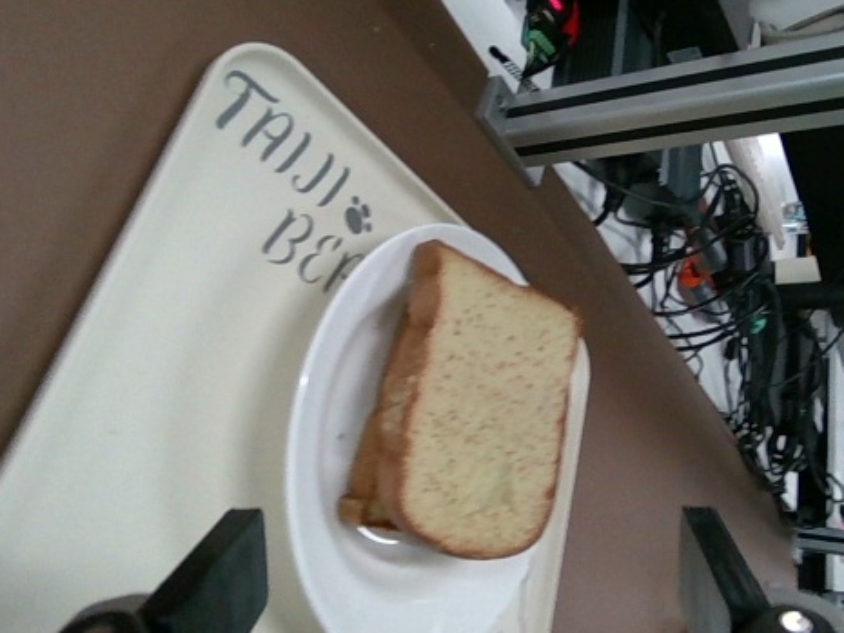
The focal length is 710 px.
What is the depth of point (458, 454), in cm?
33.6
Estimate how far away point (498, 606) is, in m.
0.398
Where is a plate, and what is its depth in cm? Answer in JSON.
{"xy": [402, 606], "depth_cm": 34.8}
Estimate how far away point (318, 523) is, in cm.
32.4
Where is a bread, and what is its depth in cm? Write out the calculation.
Location: (454, 470)
Endpoints: (433, 547), (511, 284)
Span in pixels = sqrt((511 - 433)^2 + (547 - 284)^2) = 274 px
True span ≈ 13.5 cm
Depth = focal length * true span / span in pixels = 710 * 13.5 / 274 = 35.0 cm
